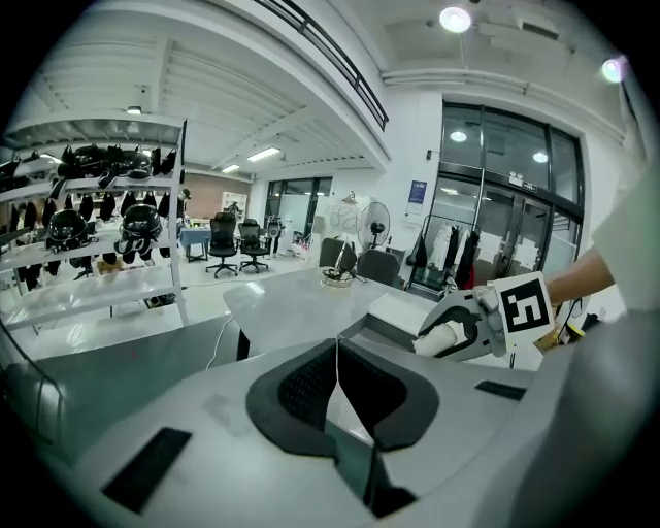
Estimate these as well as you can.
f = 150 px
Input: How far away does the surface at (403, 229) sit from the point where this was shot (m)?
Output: about 2.943m
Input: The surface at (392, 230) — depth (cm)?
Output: about 306.6cm
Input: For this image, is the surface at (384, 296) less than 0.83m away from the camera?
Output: yes
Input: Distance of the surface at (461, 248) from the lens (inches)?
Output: about 84.4in
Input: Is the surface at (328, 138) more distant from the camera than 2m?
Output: yes
